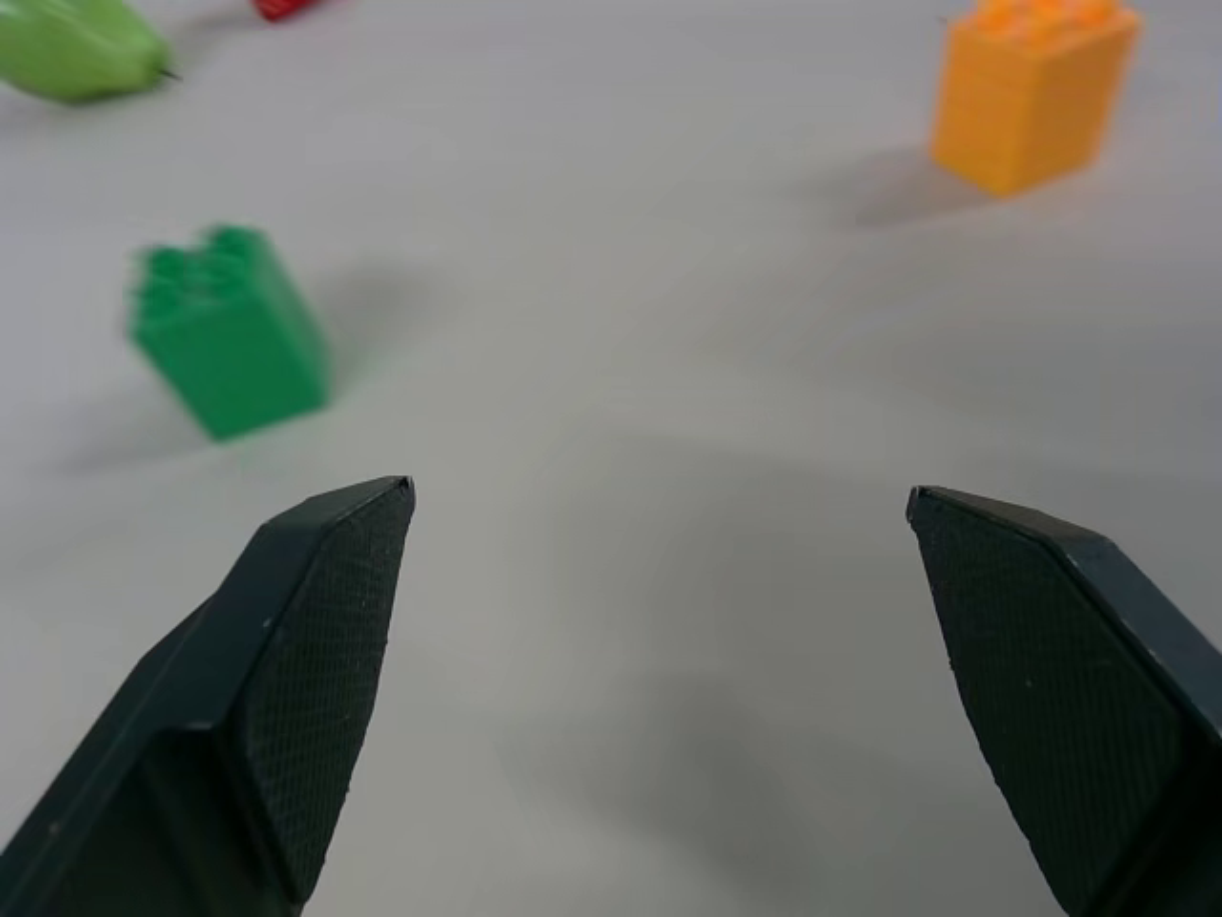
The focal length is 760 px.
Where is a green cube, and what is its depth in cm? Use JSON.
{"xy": [226, 331], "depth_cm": 19.2}
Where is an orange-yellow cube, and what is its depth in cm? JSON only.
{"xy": [1032, 86], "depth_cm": 20.7}
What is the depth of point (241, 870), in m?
0.062
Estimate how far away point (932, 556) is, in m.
0.095
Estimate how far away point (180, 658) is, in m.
0.061
